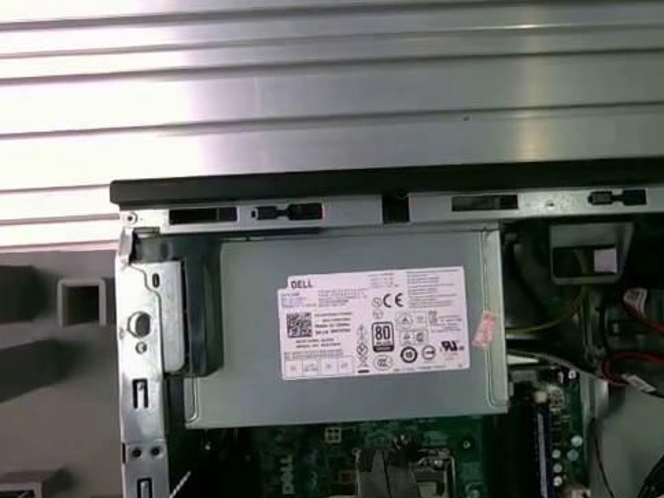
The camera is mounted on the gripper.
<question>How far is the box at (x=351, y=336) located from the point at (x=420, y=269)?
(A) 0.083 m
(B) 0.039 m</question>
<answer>B</answer>
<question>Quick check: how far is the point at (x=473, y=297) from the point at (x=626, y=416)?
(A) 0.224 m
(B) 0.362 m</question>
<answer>A</answer>
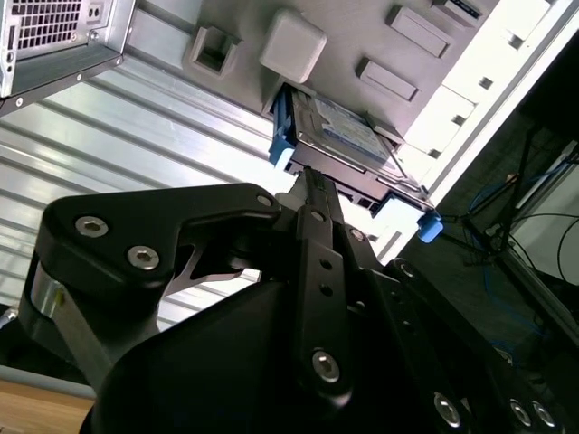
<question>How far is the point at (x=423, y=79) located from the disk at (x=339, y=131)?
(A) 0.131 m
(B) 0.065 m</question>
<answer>A</answer>
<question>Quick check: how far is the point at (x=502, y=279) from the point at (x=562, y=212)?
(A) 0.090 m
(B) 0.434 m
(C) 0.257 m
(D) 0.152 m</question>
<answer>B</answer>
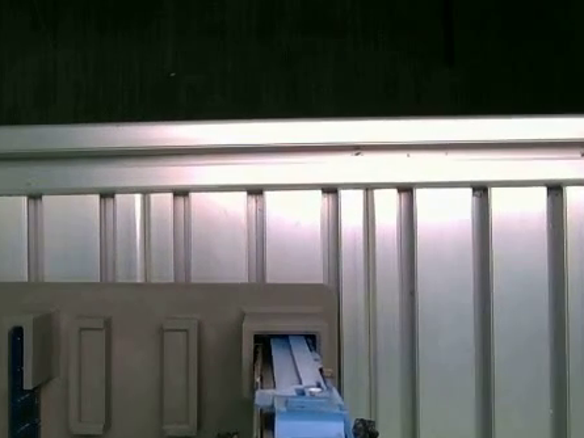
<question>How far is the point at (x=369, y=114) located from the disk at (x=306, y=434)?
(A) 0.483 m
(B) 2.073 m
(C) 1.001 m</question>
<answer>C</answer>
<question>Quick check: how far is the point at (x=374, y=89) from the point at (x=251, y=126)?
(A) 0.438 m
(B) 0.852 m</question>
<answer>B</answer>
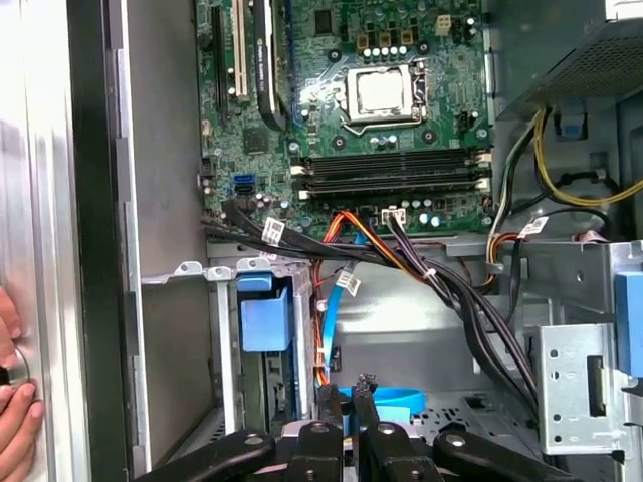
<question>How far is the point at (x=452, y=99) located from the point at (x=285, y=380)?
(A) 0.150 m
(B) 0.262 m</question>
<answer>B</answer>
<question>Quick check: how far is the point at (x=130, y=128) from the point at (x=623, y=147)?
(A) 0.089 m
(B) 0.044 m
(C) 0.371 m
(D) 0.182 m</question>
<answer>C</answer>
